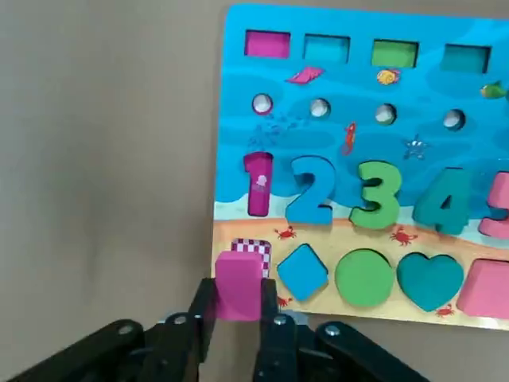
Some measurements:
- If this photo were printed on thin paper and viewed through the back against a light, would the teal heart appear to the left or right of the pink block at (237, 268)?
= left
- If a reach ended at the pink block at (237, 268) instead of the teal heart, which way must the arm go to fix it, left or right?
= right
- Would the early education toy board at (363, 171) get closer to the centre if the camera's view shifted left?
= no
